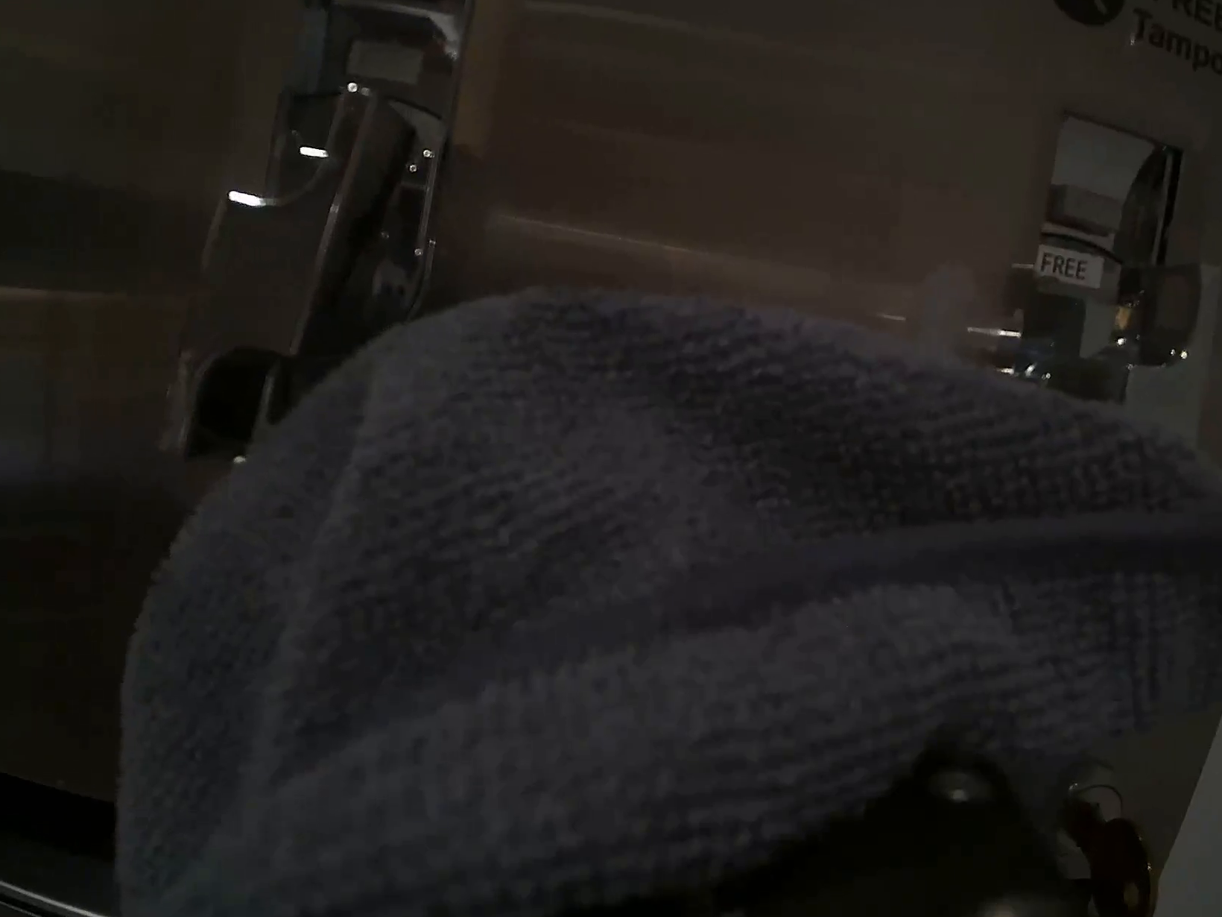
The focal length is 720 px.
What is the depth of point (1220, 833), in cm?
21.9
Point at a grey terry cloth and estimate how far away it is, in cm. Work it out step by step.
Pixel: (588, 596)
Edges: (467, 306), (743, 868)
Size in pixels = sqrt((743 - 467)**2 + (868 - 306)**2) = 626 px
True size ~ 6.2 cm
Depth = focal length * true size / size in pixels = 720 * 6.2 / 626 = 7.1 cm
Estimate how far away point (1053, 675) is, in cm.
7.2
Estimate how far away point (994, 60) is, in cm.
11.1
